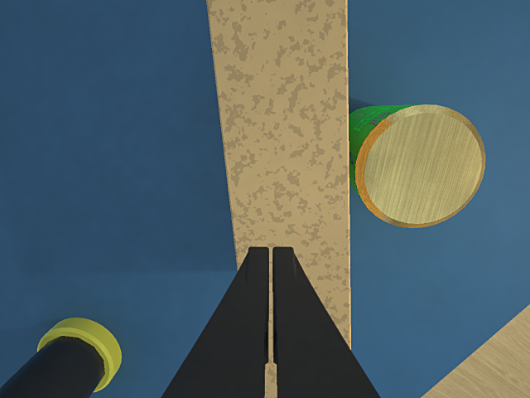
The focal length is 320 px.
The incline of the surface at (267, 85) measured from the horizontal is 0°.
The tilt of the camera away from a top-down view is 17°.
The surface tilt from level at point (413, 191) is 0°.
